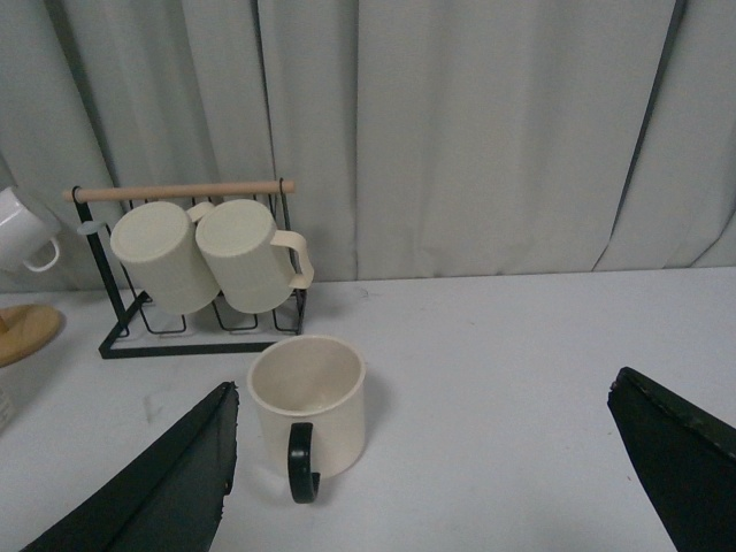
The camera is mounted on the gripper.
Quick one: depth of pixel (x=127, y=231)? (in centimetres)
around 42.6 cm
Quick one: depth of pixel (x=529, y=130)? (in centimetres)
around 51.0 cm
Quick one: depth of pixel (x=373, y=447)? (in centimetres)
around 40.3 cm
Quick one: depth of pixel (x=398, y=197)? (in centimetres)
around 55.6 cm
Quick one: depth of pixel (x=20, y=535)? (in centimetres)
around 34.2 cm
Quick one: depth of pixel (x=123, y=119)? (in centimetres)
around 48.9 cm
